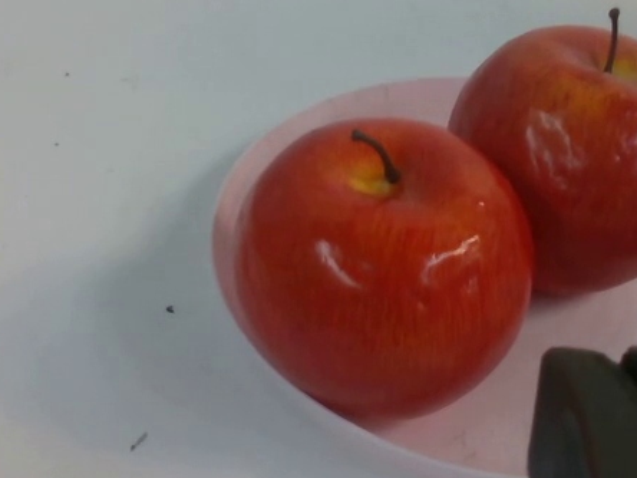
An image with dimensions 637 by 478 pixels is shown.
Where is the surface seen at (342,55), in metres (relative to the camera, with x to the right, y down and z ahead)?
(0.011, -0.085, 0.402)

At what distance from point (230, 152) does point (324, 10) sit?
123 mm

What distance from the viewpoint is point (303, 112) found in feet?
1.074

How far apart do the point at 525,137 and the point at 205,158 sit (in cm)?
14.6

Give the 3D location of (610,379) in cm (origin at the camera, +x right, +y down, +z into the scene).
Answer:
(3.3, 1.6, 10.2)

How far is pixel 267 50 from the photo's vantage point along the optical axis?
40.4cm

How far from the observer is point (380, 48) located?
1.335ft

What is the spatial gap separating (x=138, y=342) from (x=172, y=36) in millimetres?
191

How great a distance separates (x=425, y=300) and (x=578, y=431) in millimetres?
112

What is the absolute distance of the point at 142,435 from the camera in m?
0.248

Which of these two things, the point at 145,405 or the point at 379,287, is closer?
the point at 379,287

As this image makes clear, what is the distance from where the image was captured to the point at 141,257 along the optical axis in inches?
11.85

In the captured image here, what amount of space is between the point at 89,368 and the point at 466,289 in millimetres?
124

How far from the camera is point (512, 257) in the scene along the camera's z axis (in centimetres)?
21.6

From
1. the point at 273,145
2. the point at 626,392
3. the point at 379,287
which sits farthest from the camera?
the point at 273,145

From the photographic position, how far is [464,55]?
403 mm

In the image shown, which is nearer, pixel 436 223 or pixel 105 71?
pixel 436 223

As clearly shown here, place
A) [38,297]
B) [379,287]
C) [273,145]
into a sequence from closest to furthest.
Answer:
1. [379,287]
2. [38,297]
3. [273,145]

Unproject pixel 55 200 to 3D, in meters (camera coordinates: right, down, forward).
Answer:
(-0.099, -0.015, 0.323)

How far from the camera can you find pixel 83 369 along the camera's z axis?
0.264 m

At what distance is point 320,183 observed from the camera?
0.704ft

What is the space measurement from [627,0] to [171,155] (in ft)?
0.818

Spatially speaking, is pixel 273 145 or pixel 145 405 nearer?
pixel 145 405
